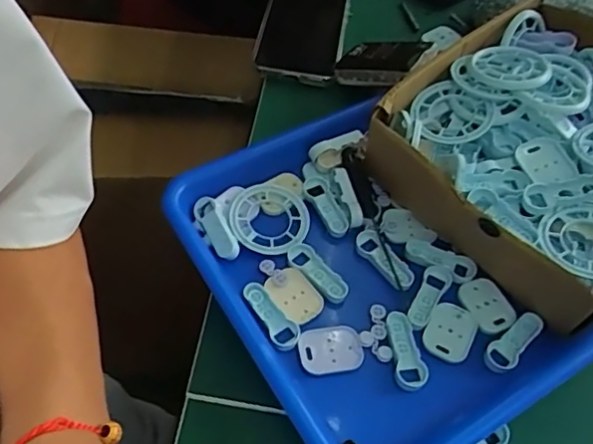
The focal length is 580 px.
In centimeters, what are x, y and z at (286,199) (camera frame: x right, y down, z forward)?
(-0.7, -1.7, 43.5)

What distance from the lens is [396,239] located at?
1.398 feet

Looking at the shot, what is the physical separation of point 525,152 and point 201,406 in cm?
26.6

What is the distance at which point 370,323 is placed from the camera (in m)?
0.387

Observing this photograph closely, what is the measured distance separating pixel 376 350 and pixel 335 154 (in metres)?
0.161

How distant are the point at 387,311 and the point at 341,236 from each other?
69mm

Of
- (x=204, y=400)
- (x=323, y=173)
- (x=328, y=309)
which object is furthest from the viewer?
(x=323, y=173)

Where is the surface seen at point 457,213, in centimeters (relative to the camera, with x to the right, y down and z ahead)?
(10.3, -0.5, 37.9)

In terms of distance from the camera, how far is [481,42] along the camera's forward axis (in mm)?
444

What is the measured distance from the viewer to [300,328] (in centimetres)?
38.0

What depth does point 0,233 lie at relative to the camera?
0.279m

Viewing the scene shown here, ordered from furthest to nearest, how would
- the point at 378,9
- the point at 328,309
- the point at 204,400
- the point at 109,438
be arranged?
the point at 378,9
the point at 328,309
the point at 204,400
the point at 109,438

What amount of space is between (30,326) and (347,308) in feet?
0.673

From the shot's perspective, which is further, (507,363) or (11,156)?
(507,363)

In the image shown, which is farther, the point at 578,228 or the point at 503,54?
the point at 503,54

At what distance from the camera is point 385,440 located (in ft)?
1.111

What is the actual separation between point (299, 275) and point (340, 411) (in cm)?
9.5

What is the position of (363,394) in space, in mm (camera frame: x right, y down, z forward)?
(41, 106, 358)

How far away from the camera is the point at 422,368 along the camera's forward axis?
0.368m

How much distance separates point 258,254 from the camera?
1.351 ft

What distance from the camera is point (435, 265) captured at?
1.344 feet

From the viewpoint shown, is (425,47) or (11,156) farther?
(425,47)
